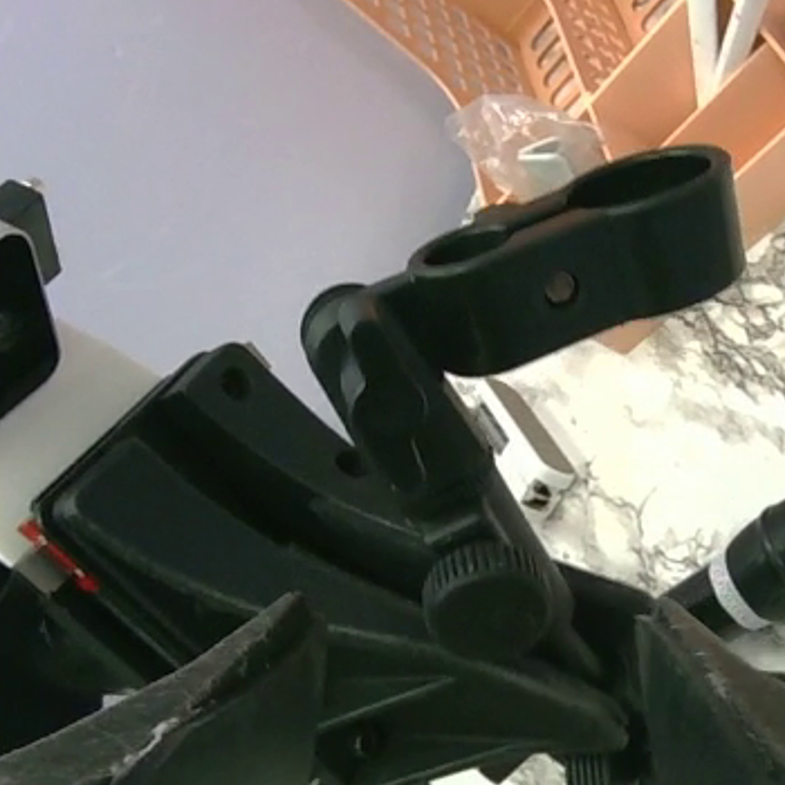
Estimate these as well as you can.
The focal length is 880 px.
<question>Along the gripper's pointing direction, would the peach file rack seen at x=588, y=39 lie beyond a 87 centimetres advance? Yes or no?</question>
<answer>no</answer>
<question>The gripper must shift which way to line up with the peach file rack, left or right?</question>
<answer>right</answer>
